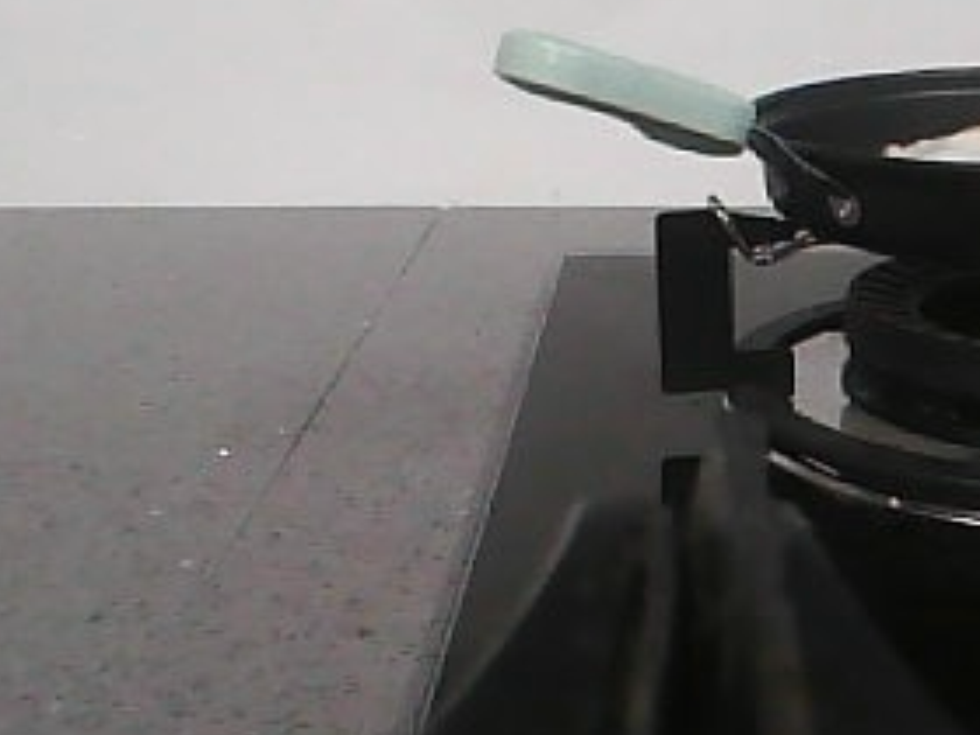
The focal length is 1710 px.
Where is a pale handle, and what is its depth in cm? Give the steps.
Position in the image: (624, 89)
Edges: (499, 51), (752, 135)
Span in pixels = √((752 - 499)² + (135 - 51)²) = 267 px
Physical span ≈ 6.3 cm
Distance = focal length × physical span / span in pixels = 1710 × 6.3 / 267 = 40.3 cm
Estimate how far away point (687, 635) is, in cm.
11.3
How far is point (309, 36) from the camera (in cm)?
72.0
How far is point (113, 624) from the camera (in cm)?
37.1
